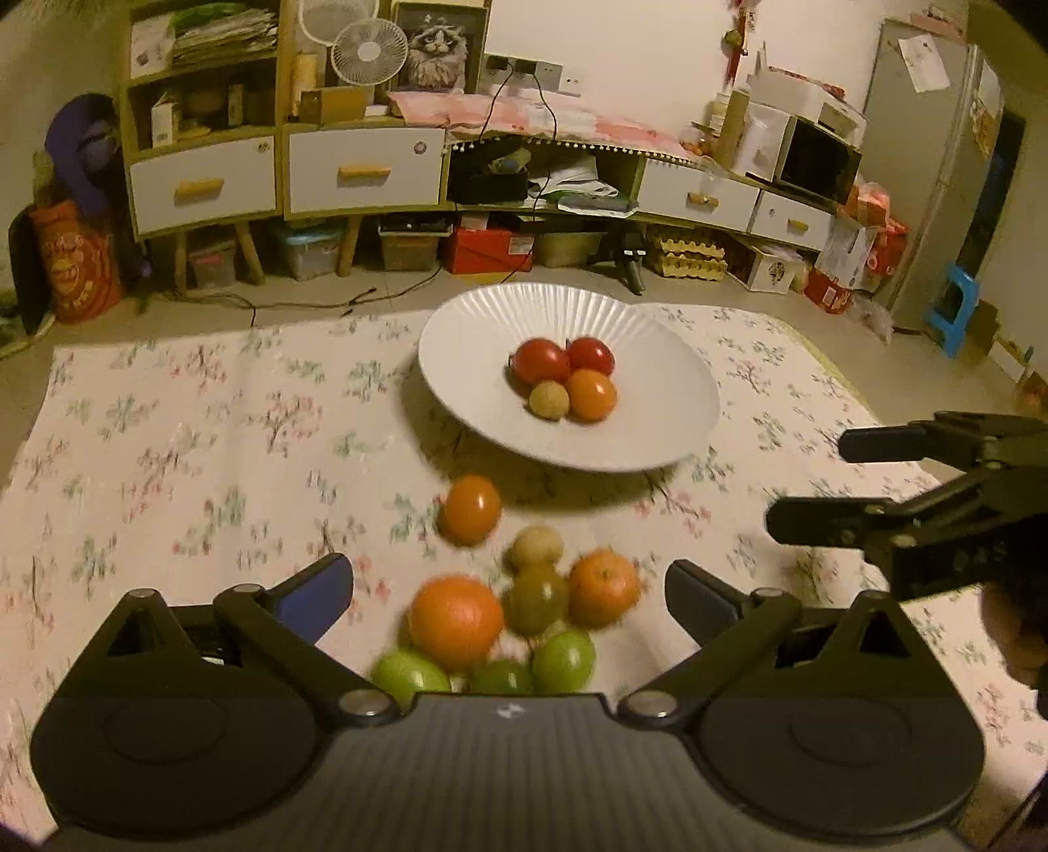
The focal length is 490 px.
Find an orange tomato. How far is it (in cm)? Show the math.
Location: (467, 510)
Edge pixels: (455, 541), (486, 479)
Apparent size = √((486 - 455)² + (541 - 479)²) = 69 px
Physical size ≈ 3.6 cm
Distance from the camera = focal length × physical size / apparent size = 490 × 3.6 / 69 = 25.6 cm
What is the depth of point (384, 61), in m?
0.854
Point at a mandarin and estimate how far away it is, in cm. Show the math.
Location: (603, 587)
Edge pixels: (603, 548), (607, 626)
Apparent size = √((607 - 603)² + (626 - 548)²) = 78 px
Physical size ≈ 3.8 cm
Distance from the camera = focal length × physical size / apparent size = 490 × 3.8 / 78 = 23.9 cm
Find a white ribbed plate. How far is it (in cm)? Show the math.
Location: (458, 328)
Edge pixels: (420, 334), (716, 421)
Apparent size = √((716 - 420)² + (421 - 334)²) = 309 px
Physical size ≈ 20.2 cm
Distance from the camera = focal length × physical size / apparent size = 490 × 20.2 / 309 = 32.0 cm
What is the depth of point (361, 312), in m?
1.024
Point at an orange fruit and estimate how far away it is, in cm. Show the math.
Location: (591, 395)
Edge pixels: (592, 371), (592, 423)
Apparent size = 423 - 371 = 52 px
Physical size ≈ 3.5 cm
Distance from the camera = focal length × physical size / apparent size = 490 × 3.5 / 52 = 33.0 cm
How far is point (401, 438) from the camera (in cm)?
29.7
